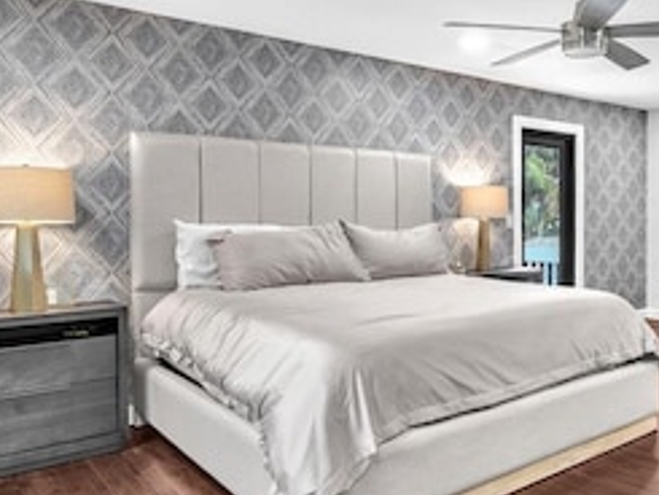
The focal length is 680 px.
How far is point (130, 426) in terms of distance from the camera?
13.9ft

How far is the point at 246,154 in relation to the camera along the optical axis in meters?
4.60

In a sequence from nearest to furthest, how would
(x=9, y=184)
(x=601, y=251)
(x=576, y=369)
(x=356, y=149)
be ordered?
(x=576, y=369) → (x=9, y=184) → (x=356, y=149) → (x=601, y=251)

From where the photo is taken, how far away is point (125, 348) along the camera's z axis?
13.0 ft

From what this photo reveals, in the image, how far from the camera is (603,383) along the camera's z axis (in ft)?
10.5

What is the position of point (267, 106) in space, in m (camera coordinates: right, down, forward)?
(-0.35, -0.97, 4.81)

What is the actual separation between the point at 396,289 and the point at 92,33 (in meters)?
2.25

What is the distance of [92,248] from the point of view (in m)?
4.34

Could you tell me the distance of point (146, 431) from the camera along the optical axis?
4.25m

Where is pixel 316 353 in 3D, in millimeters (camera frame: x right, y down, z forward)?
(-10, 374, 2576)

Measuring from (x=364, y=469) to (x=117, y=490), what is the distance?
56.0 inches

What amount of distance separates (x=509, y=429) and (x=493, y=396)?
0.16 m

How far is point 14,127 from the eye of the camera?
4.12m

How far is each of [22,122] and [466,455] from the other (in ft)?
9.69

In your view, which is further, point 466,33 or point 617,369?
point 466,33

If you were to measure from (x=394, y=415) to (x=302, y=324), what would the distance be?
1.90 feet

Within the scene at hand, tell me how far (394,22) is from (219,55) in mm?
1162

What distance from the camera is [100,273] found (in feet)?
14.3

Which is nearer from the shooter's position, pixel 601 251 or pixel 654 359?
pixel 654 359

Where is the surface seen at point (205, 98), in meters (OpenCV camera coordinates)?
(-0.71, -0.96, 4.60)

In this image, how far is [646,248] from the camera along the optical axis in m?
7.01

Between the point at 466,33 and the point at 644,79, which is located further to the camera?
the point at 644,79

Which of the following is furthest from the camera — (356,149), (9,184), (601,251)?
(601,251)
